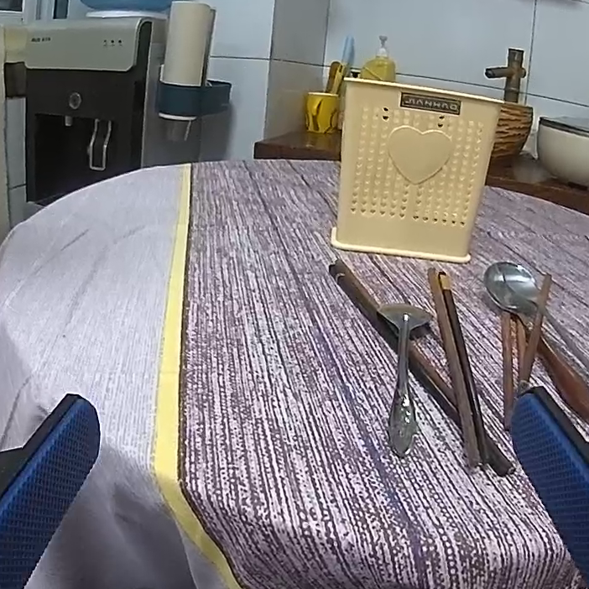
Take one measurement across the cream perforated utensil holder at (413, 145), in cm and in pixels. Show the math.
Physical size ≈ 13.1 cm
Edges: (340, 162), (484, 179)
Apparent size = √((484 - 340)² + (179 - 162)²) = 145 px
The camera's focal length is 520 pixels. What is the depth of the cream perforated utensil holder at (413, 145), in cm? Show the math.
Distance from the camera = focal length × physical size / apparent size = 520 × 13.1 / 145 = 47.0 cm
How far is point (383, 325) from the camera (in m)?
0.327
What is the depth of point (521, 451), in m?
0.102
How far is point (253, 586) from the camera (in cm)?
18.9
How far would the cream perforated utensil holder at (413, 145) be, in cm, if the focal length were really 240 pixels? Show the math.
Distance from the camera = focal length × physical size / apparent size = 240 × 13.1 / 145 = 21.7 cm
